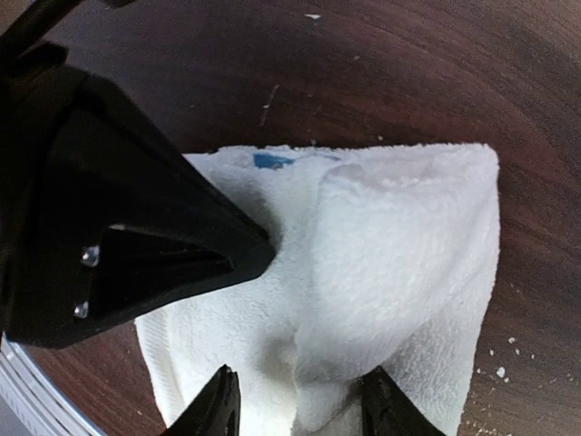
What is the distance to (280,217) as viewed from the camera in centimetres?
10.7

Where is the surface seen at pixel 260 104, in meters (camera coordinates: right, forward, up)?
(-0.014, 0.117, 0.044)

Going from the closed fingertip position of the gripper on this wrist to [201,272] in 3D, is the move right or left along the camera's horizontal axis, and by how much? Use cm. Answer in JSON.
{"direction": "left", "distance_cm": 3.1}

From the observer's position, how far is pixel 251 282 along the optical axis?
113 millimetres

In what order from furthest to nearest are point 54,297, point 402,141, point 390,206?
1. point 402,141
2. point 390,206
3. point 54,297

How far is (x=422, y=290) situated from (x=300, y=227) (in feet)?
0.15

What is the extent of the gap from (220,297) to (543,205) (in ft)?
0.44

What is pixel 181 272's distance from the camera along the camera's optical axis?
90mm

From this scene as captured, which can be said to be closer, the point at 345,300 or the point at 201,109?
the point at 345,300

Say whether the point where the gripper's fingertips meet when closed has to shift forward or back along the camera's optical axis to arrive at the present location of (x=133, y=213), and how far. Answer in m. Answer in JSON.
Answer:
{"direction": "back", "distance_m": 0.036}

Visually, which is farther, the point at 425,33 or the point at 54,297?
the point at 425,33

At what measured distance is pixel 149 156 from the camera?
0.06 m

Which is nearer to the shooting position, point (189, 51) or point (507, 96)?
point (507, 96)

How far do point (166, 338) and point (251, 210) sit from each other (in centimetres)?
7.1

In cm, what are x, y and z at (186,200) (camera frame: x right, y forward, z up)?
(-2.5, 6.8, 0.4)

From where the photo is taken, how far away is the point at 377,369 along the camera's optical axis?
0.295ft

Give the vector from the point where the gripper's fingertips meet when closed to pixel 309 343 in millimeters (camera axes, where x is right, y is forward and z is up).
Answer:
(3, 1, 14)

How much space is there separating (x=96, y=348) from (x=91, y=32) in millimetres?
195

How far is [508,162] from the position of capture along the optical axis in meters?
0.10

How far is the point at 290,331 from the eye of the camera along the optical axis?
0.11m

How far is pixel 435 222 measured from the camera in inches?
3.23

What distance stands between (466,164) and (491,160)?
0.01 m

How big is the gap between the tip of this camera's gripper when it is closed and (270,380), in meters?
0.02

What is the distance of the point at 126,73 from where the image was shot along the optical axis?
0.13 m

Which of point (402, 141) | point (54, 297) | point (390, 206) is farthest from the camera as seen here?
point (402, 141)

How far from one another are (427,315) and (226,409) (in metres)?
0.07

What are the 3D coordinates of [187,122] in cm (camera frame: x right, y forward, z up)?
(-4.7, 12.5, 4.1)
